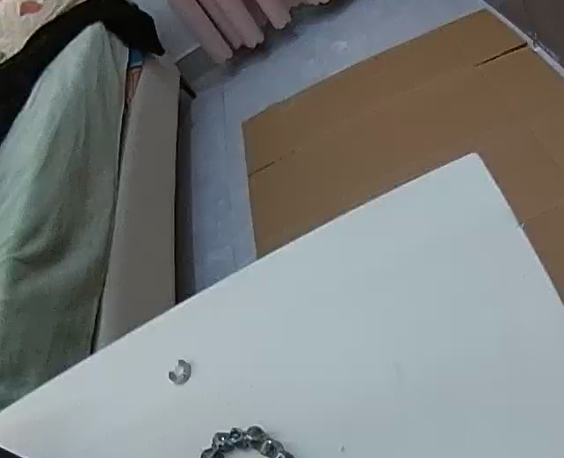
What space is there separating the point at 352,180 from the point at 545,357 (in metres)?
0.85

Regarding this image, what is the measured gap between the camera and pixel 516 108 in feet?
3.04

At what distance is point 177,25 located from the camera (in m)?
1.56

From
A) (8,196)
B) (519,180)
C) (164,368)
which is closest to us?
(164,368)

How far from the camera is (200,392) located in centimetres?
26.9

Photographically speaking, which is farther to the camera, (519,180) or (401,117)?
(401,117)

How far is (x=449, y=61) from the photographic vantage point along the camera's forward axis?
1.12m

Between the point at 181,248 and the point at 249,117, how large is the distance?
0.43 m

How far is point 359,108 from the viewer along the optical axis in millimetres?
1164

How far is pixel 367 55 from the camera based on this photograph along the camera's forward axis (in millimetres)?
1304

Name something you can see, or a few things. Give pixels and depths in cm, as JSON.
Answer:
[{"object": "bed", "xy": [46, 196], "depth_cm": 71.6}, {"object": "white table", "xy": [397, 318], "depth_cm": 23.0}]

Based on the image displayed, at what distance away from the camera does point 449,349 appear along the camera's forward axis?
0.21 m

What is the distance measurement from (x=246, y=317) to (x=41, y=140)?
0.66 m

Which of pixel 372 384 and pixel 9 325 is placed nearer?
pixel 372 384

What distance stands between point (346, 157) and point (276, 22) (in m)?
0.70

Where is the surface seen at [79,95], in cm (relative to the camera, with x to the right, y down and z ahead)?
(-37.5, -26.6, 94.6)

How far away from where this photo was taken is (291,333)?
0.850 ft

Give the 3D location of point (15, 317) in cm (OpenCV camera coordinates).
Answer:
(-29.8, 7.9, 54.7)
